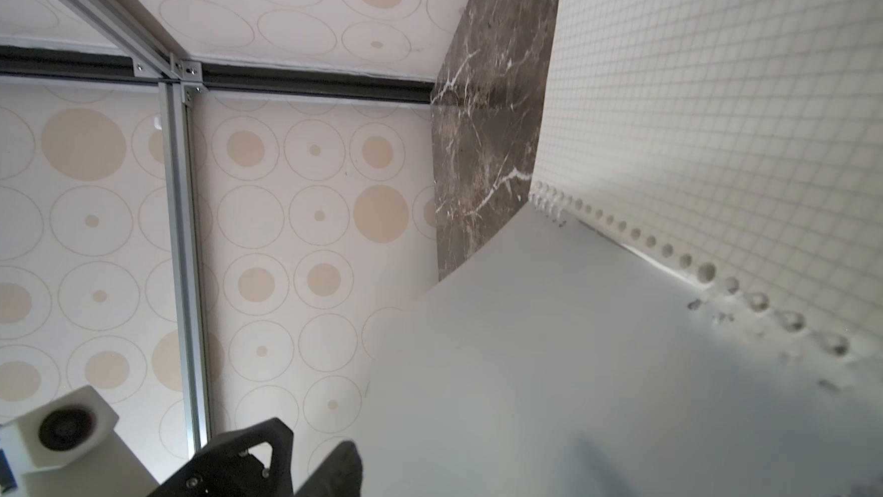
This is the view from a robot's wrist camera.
[INFO] hand-cam up/down offset from the tool axis to the grid page at (745, 133): 7 centimetres up.
[INFO] forward reach from the gripper tips to the grid page at (745, 133): 6 centimetres.
[INFO] the grid page at (745, 133) lateral offset from jaws: 9 centimetres right.
